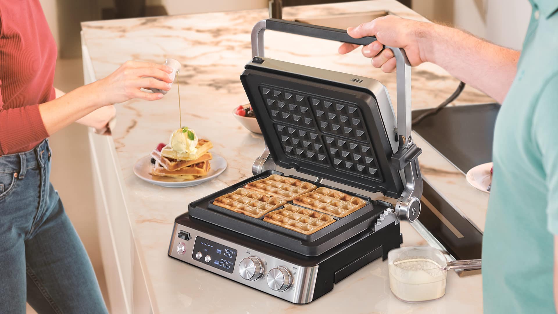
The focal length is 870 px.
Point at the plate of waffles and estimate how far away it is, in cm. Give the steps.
Position in the image: (180, 161)
Endpoints: (133, 169), (223, 158)
Apparent size = sqrt((223 - 133)**2 + (169 - 158)**2) = 91 px
Physical size ~ 21.4 cm
Distance = focal length * physical size / apparent size = 870 * 21.4 / 91 = 204.6 cm
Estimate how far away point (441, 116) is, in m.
2.484
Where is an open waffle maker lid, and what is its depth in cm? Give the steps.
Position in the image: (331, 116)
Endpoints: (252, 51), (421, 185)
Apparent size = sqrt((421 - 252)**2 + (185 - 51)**2) = 216 px
Physical size ~ 43.0 cm
Distance = focal length * physical size / apparent size = 870 * 43.0 / 216 = 173.2 cm
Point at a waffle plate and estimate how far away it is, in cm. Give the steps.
Position in the image: (286, 234)
Endpoints: (189, 214), (370, 227)
Apparent size = sqrt((370 - 189)**2 + (227 - 214)**2) = 181 px
Physical size ~ 34.0 cm
Distance = focal length * physical size / apparent size = 870 * 34.0 / 181 = 163.4 cm
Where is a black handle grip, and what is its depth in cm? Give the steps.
Position in the image: (316, 32)
Endpoints: (266, 23), (375, 41)
Apparent size = sqrt((375 - 266)**2 + (41 - 23)**2) = 110 px
Physical size ~ 21.0 cm
Distance = focal length * physical size / apparent size = 870 * 21.0 / 110 = 166.1 cm
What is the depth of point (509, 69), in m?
1.498
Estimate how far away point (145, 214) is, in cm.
191.2
